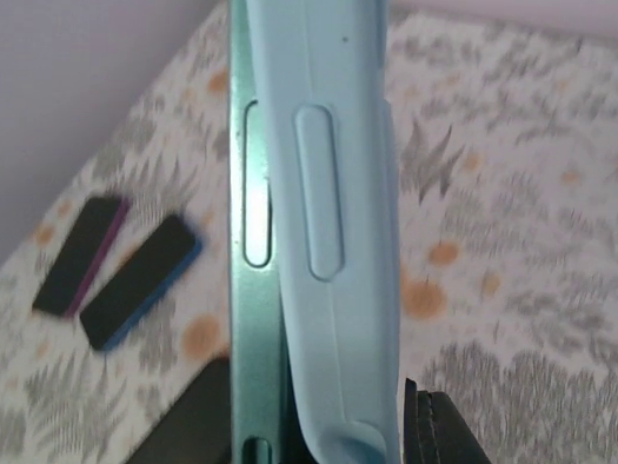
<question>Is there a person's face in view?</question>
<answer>No, there isn't.</answer>
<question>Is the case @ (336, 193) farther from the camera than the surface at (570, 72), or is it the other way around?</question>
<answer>Comparing how far the case @ (336, 193) and the surface at (570, 72) are from the camera, the farther is the surface at (570, 72).</answer>
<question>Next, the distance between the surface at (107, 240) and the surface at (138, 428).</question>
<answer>The 3D distance between the surface at (107, 240) and the surface at (138, 428) comes to 22.4 centimetres.</answer>
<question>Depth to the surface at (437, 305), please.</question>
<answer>The surface at (437, 305) is at a depth of 35.6 centimetres.</answer>
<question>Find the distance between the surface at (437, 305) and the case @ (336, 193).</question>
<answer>Straight-line distance, the surface at (437, 305) to the case @ (336, 193): 32.4 centimetres.</answer>
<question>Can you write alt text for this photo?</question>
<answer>A close-up of a phone and a pale blue phone case held above a leaf-patterned surface, with two dark, phone-like objects lying to the left.</answer>
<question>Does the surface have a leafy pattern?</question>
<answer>Yes, it does.</answer>
